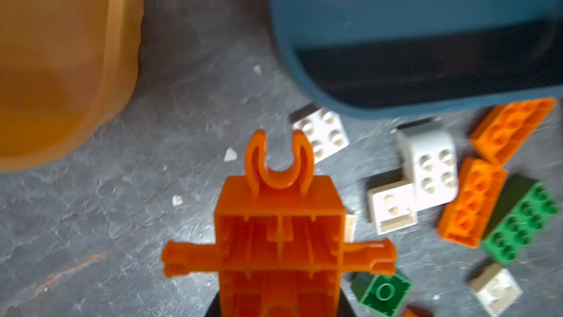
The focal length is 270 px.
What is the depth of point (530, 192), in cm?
21.8
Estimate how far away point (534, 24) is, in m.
0.212
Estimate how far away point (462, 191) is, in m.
0.216
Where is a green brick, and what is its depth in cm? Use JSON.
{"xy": [526, 206], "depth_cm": 21.6}
